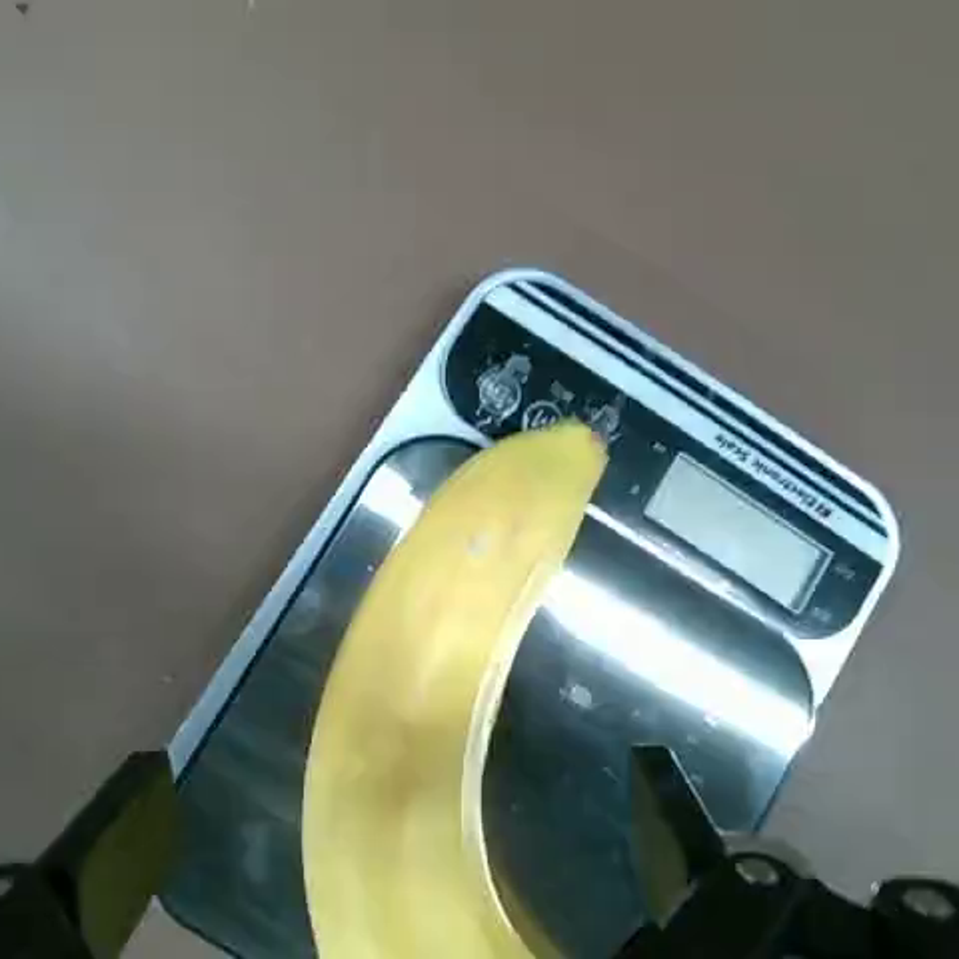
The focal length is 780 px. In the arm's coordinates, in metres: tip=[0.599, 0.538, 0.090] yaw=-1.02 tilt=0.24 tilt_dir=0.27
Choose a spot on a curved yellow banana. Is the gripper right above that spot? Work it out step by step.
Curved yellow banana: at (400, 888)
Going straight down, the gripper lands at: (407, 743)
Error right in the image ~ -0.002 m
Error up in the image ~ -0.029 m
Image right, in the arm's axes = (cos(yaw), sin(yaw)) = (cos(-1.02), sin(-1.02)) = (0.523, -0.852)
Image up, in the arm's axes = (-sin(yaw), cos(yaw)) = (0.852, 0.523)
Move = error right * image right + error up * image up = -0.002 * (0.523, -0.852) + (-0.029) * (0.852, 0.523) = (-0.026, -0.013) m
Target = tip + move = (0.599, 0.538) + (-0.026, -0.013) = (0.573, 0.525) m
Distance to move = sqrt((-0.026)**2 + (-0.013)**2) = 0.029 m
Lined up (within 0.02 m)? 0.029 >= 0.02, so no
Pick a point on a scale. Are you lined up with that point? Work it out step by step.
Scale: at (708, 608)
Going straight down, the gripper lands at: (407, 743)
Error right in the image ~ 0.083 m
Error up in the image ~ 0.026 m
Image right, in the arm's axes = (cos(yaw), sin(yaw)) = (cos(-1.02), sin(-1.02)) = (0.523, -0.852)
Image up, in the arm's axes = (-sin(yaw), cos(yaw)) = (0.852, 0.523)
Move = error right * image right + error up * image up = 0.083 * (0.523, -0.852) + 0.026 * (0.852, 0.523) = (0.066, -0.057) m
Target = tip + move = (0.599, 0.538) + (0.066, -0.057) = (0.665, 0.481) m
Distance to move = sqrt(0.066**2 + (-0.057)**2) = 0.087 m
Lined up (within 0.02 m)? 0.087 >= 0.02, so no
